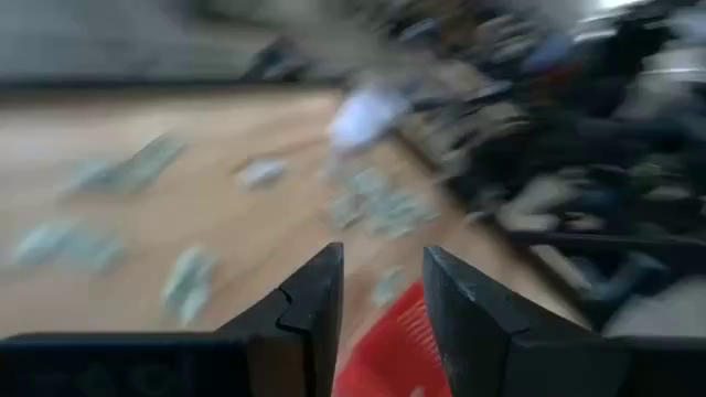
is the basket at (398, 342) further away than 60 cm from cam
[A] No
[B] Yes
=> [A]
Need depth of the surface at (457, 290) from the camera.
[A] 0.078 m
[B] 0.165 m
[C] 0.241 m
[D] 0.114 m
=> [A]
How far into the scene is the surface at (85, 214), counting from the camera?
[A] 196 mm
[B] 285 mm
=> [B]
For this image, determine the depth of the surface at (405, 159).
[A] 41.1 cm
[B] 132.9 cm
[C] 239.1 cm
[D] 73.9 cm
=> [D]
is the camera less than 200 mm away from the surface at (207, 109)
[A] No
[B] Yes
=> [A]
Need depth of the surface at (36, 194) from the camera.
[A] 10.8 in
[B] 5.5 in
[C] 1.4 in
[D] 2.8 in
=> [A]
